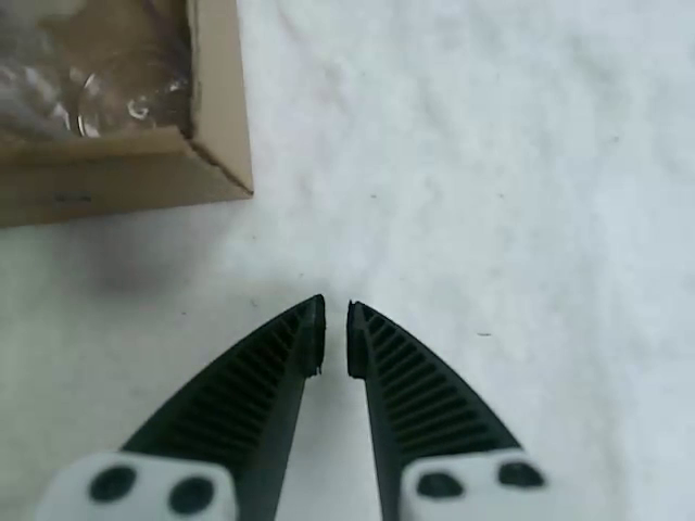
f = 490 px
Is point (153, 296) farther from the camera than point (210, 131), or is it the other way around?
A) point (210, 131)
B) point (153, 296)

B

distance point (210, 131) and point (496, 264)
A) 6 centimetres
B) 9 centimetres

B

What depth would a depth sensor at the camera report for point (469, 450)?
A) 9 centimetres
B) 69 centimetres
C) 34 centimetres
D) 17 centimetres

A

